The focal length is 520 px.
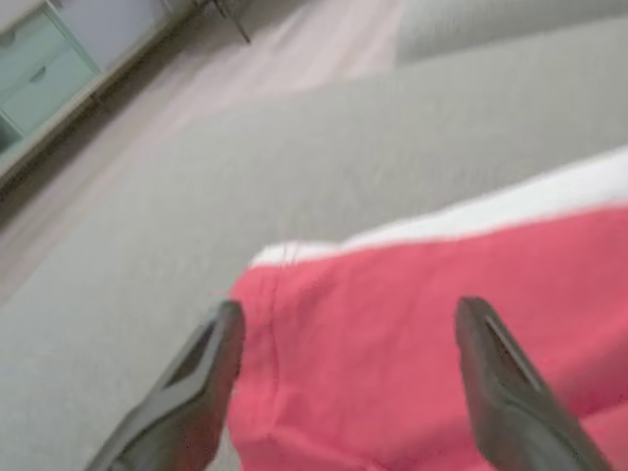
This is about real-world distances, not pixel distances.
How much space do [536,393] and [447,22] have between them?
52.0cm

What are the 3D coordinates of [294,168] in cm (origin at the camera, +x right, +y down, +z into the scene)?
(-1.3, -4.4, 35.3)

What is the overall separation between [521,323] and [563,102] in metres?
0.178

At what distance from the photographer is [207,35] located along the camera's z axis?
256.2 centimetres

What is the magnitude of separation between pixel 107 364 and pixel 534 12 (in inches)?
17.85

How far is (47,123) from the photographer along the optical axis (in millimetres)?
2088

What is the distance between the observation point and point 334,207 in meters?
0.289

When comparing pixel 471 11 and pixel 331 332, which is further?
pixel 471 11

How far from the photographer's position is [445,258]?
143mm

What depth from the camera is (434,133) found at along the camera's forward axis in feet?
0.975

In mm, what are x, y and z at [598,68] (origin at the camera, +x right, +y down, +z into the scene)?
(147, -87, 269)

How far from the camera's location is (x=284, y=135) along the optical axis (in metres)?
0.407

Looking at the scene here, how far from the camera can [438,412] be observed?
127mm

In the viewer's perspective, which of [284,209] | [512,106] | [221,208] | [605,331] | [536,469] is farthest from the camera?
[221,208]

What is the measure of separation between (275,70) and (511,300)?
1.707m

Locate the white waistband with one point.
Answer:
[563,177]

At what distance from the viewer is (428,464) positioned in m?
0.125

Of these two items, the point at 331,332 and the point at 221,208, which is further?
the point at 221,208
